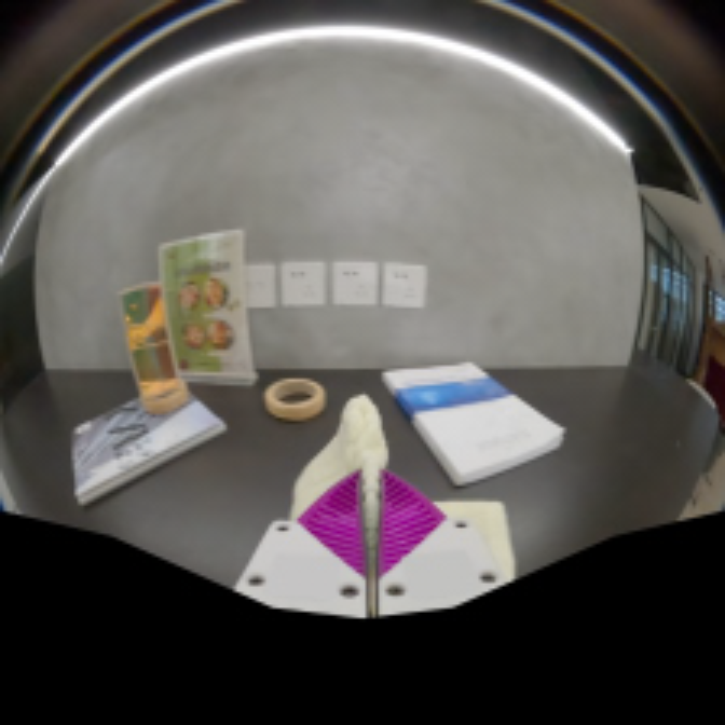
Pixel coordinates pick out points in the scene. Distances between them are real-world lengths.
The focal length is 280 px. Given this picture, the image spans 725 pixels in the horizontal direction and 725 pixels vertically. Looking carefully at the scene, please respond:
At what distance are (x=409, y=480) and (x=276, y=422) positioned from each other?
0.23m

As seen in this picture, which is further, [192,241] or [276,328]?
[276,328]

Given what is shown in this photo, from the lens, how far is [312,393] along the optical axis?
1.641ft

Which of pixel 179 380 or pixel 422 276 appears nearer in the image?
pixel 179 380

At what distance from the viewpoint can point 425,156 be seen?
0.47 meters

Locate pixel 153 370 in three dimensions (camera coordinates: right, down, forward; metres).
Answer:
(-0.373, 0.016, 0.402)

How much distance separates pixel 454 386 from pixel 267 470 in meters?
0.36

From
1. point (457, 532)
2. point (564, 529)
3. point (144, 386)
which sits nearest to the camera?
point (457, 532)

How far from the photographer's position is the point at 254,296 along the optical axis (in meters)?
0.55

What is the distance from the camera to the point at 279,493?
0.991 ft

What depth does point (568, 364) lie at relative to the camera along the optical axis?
2.223ft

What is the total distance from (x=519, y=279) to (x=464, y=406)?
0.36 m

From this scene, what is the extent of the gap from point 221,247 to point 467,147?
0.56m

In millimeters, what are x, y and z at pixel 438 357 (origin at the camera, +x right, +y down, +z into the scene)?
(173, -10, 635)

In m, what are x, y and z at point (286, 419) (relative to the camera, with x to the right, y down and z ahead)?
(-0.126, 0.094, 0.447)

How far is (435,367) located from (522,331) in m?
0.25

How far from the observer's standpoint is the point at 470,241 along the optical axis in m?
0.54

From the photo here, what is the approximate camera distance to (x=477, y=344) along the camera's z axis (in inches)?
24.82

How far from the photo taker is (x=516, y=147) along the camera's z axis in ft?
1.48

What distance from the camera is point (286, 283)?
1.789 ft

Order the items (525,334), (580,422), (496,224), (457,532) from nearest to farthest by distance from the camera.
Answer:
(457,532), (580,422), (496,224), (525,334)

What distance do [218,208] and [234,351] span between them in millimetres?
308
